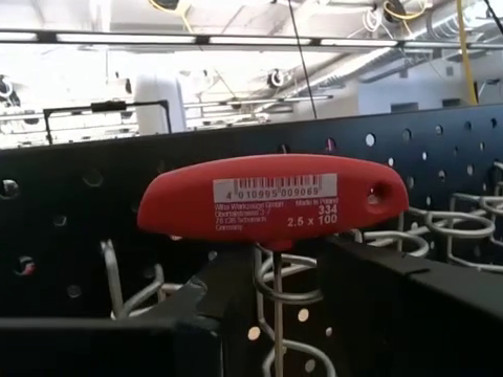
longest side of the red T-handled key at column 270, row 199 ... 8 cm
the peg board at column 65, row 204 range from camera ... 11 cm
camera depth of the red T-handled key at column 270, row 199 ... 9 cm
